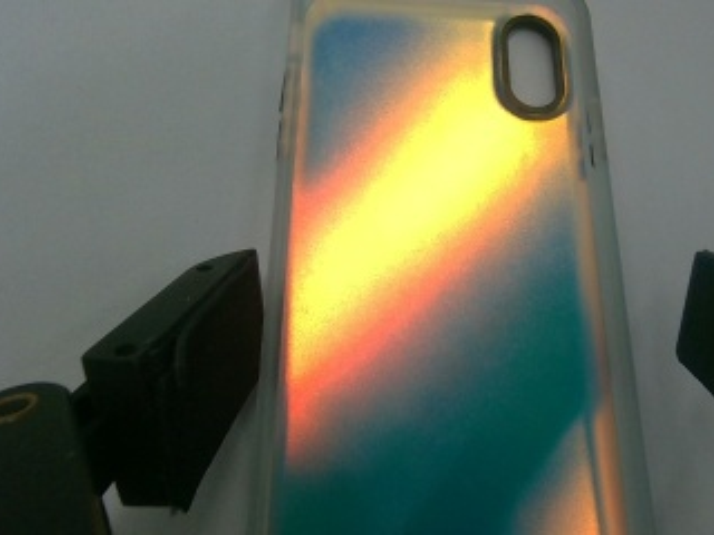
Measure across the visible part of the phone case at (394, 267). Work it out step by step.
True size ≈ 8.0 cm
Opposite edges: (271, 267), (619, 267)
Apparent size = 619 - 271 = 348 px
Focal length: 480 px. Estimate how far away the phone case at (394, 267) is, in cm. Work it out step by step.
Distance = focal length · true size / apparent size = 480 · 8.0 / 348 = 11.0 cm
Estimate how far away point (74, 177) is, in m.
0.10
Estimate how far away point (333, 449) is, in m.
0.10
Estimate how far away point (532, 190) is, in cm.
11.6
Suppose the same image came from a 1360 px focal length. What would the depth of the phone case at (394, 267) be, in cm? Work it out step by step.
Distance = focal length · true size / apparent size = 1360 · 8.0 / 348 = 31.3 cm
